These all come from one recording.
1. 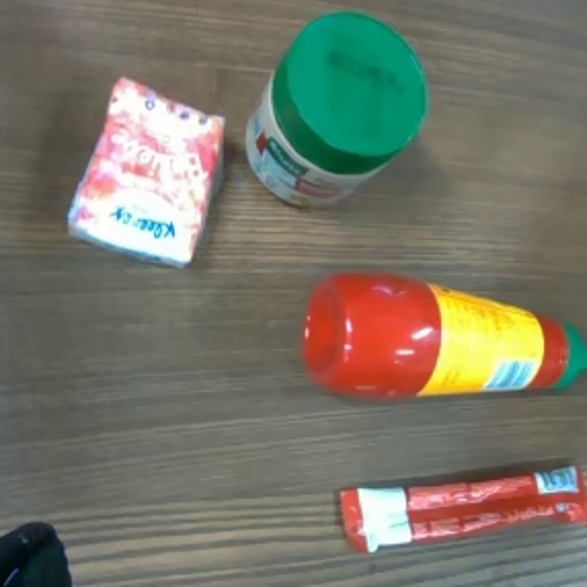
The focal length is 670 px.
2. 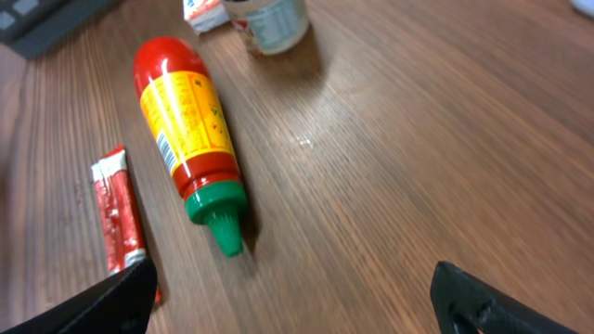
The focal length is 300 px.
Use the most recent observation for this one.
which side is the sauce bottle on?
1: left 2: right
1
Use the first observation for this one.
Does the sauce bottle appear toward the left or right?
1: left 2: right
2
